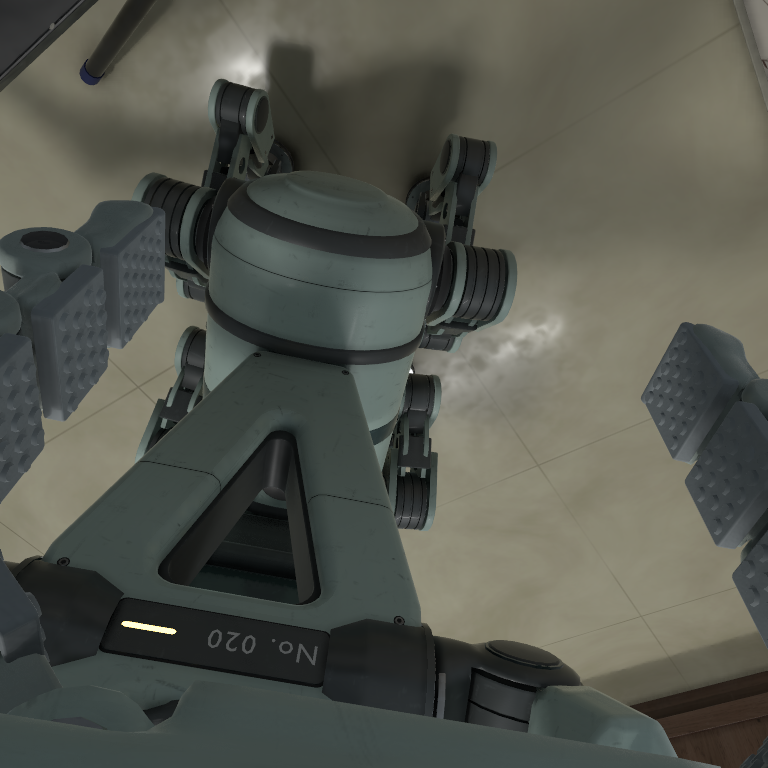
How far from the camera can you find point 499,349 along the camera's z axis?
1.219m

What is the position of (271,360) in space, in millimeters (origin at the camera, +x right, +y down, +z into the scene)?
(-121, -25, 696)

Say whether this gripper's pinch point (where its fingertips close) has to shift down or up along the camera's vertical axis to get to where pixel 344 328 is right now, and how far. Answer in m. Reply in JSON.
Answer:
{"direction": "up", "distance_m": 0.042}

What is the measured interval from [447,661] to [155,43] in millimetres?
941

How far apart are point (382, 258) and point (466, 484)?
0.854 metres

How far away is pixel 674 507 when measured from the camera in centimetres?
142.6

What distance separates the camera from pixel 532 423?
1.315m

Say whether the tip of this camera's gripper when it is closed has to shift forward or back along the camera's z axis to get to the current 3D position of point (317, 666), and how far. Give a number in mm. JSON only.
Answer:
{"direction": "forward", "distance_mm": 276}

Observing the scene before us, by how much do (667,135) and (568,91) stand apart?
0.171 meters

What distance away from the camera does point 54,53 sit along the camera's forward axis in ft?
3.173

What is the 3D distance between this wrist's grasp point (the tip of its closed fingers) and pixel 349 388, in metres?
0.538

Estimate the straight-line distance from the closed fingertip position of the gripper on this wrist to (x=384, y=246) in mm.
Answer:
531

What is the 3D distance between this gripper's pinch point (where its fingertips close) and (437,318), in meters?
0.659

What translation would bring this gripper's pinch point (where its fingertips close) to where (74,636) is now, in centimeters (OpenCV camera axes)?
(-20.1, 17.5, 25.3)

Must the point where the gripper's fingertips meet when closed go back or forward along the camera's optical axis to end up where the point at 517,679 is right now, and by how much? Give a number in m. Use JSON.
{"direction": "forward", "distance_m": 0.284}

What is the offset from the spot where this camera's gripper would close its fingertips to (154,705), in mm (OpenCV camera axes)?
(-149, 214, 246)

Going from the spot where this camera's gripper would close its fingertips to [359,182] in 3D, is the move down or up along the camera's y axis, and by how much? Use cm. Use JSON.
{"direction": "up", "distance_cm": 20.7}

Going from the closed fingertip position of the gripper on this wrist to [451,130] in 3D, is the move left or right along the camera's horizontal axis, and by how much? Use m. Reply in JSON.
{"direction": "right", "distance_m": 0.096}

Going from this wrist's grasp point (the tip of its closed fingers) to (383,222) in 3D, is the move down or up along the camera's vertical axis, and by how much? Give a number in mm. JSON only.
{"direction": "up", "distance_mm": 152}

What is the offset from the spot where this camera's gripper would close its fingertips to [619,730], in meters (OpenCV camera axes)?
(0.129, 0.219, 0.227)
